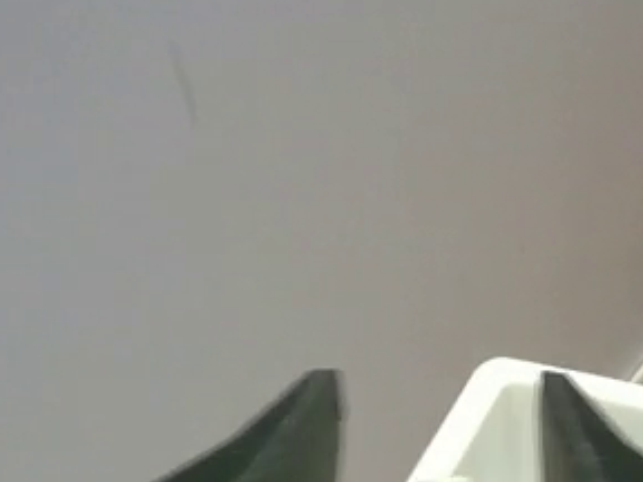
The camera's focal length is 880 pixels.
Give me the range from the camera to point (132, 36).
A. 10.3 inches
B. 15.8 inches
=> A
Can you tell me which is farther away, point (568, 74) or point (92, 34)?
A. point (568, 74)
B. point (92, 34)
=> A
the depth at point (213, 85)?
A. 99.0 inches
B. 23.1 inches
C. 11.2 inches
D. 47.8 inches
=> C
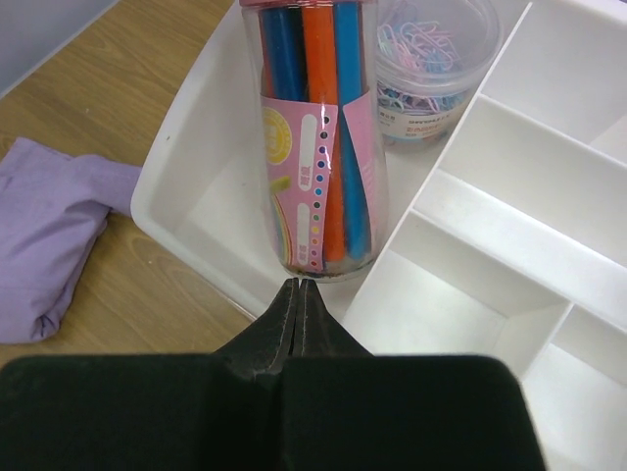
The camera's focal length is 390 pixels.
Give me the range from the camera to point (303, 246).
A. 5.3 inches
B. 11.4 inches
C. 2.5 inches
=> A
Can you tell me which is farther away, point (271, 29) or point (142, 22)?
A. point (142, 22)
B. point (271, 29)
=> A
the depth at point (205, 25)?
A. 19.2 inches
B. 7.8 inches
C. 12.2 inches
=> A
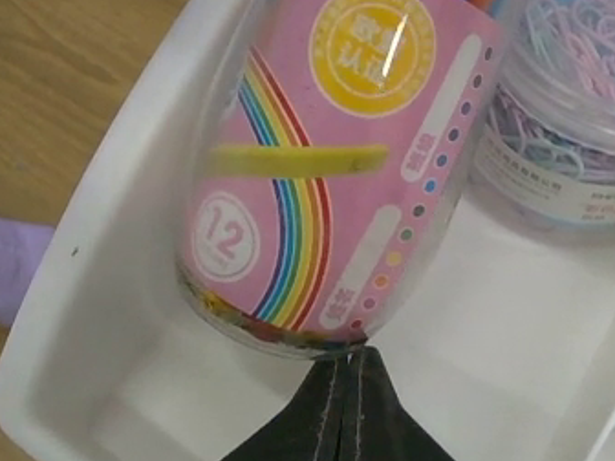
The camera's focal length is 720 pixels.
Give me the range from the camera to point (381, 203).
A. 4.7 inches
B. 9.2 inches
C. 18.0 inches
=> A
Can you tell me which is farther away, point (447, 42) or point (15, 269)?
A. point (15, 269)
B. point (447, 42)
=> A
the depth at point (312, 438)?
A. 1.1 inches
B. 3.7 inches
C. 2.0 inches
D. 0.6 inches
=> B
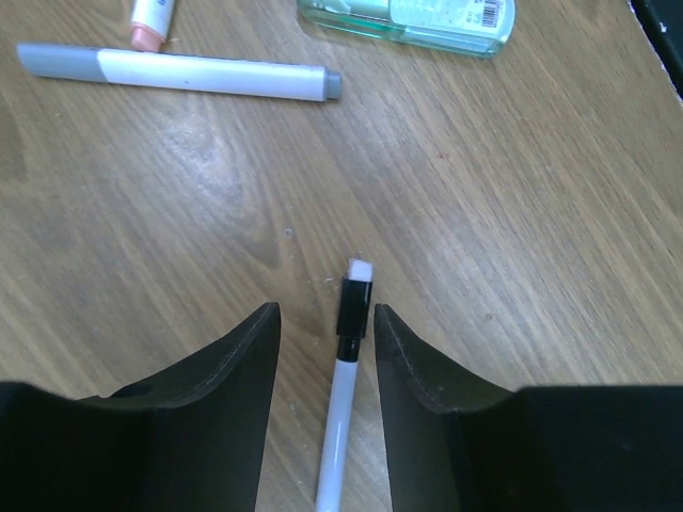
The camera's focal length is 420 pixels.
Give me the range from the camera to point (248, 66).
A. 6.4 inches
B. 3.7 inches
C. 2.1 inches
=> A
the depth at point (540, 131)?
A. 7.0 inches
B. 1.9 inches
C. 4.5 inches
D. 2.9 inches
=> A
